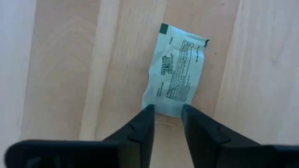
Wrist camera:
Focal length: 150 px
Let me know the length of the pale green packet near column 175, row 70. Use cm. 4.8 cm
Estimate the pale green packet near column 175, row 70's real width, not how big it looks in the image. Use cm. 2.8 cm
